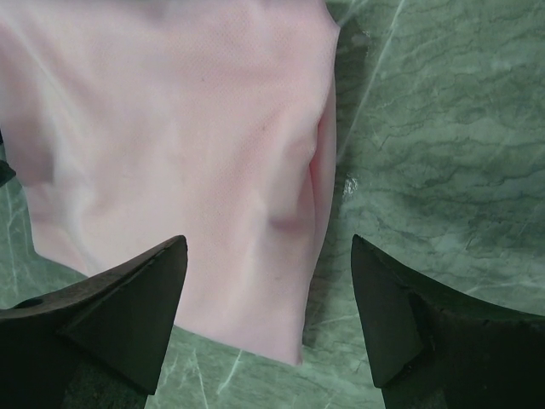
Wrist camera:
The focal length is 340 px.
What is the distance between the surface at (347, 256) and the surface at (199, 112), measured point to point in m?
I get 0.114 m.
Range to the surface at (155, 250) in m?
Close to 0.124 m.
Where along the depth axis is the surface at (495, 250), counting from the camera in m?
About 0.159 m.
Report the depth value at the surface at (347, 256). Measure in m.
Roughly 0.194 m.
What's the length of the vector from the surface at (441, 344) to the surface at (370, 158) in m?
About 0.117 m, straight-line.
